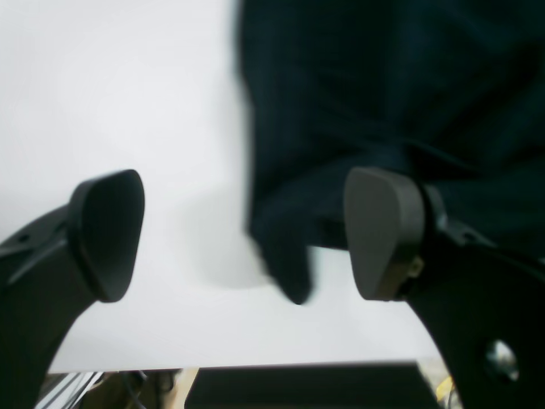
**What depth does the camera see pixel (131, 341) at?**
26.2 centimeters

**If I'm looking through this camera, how far away is pixel (382, 71)?**
22.0 centimeters

**Camera-to-pixel (160, 178) range?**
24.0 centimeters

**distance pixel (131, 341) and pixel (346, 124)**
25.4 centimeters

